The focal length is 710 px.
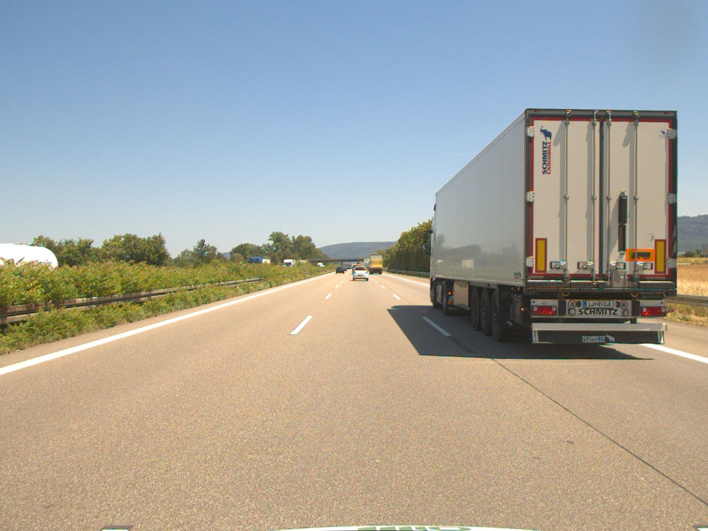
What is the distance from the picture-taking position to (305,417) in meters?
7.26

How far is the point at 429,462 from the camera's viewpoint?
225 inches

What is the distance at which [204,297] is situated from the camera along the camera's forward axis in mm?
28389

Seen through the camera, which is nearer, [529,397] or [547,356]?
[529,397]

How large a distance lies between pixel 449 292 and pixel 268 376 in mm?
13044

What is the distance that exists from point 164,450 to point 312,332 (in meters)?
10.6

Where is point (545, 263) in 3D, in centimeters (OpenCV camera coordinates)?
(347, -4, 1288)

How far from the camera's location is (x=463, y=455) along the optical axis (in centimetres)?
582

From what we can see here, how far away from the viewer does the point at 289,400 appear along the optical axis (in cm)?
818

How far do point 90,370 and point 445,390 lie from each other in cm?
523

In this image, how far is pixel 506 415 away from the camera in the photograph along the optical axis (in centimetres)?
730

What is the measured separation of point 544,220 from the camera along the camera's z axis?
10.9 meters

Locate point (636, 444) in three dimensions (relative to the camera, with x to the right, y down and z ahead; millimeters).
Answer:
(2457, 1485, 6144)

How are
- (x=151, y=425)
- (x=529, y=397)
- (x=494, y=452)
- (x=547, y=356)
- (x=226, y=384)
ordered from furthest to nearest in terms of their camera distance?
1. (x=547, y=356)
2. (x=226, y=384)
3. (x=529, y=397)
4. (x=151, y=425)
5. (x=494, y=452)

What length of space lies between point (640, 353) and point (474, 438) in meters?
7.57

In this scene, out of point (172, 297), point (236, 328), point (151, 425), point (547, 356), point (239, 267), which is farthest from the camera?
point (239, 267)

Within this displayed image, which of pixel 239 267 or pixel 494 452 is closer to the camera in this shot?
pixel 494 452

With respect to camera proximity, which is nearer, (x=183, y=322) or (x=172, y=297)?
(x=183, y=322)

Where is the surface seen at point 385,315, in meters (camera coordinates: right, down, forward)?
(1.00, 1.50, 22.53)

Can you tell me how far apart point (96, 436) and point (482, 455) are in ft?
11.3

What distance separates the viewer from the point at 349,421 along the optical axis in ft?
23.3

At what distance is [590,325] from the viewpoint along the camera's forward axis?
1256 cm

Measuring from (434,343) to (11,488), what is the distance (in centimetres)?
1010
